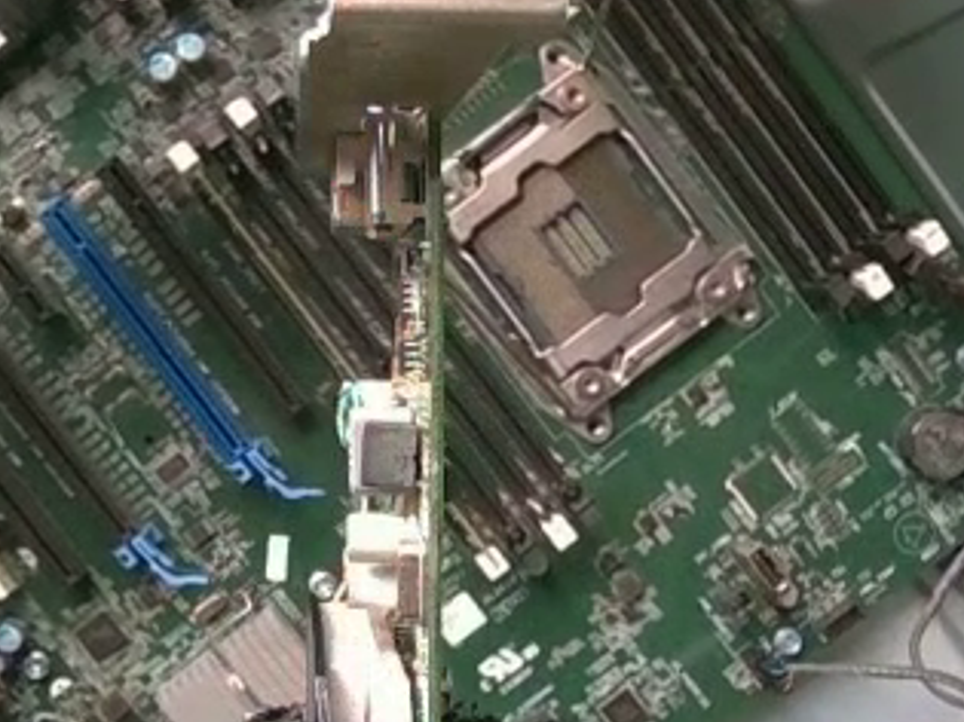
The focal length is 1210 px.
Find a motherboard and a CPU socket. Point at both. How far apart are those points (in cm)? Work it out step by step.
Motherboard: pixel (56, 371), depth ≈ 35.3 cm
CPU socket: pixel (601, 270), depth ≈ 35.1 cm
Gap across the image ≈ 16.2 cm
Depth gap = 35.3 − 35.1 = 0.2 cm
Total distance = √(gap across the image² + depth gap²) = √(16.2² + 0.2²) = 16.2 cm
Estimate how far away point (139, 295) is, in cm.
35.1
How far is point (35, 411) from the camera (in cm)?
34.3
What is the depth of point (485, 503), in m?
0.353
